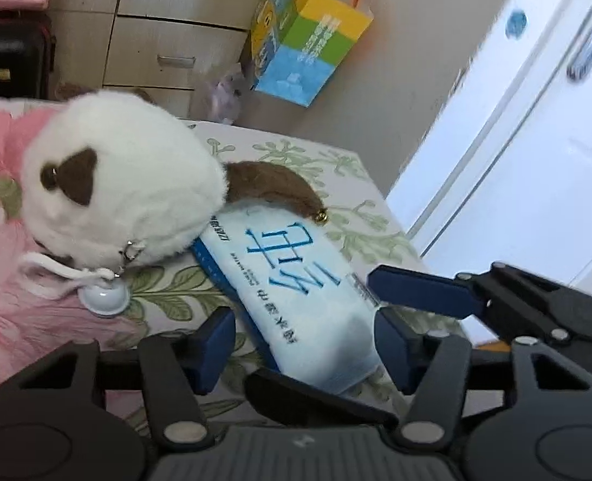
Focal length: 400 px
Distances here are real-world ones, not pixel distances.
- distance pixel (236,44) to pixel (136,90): 28.3 centimetres
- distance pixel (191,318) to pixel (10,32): 69.2 centimetres
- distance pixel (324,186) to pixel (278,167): 8.8 centimetres
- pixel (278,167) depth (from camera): 20.6 centimetres
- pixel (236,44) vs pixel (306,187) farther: Pixel (236,44)
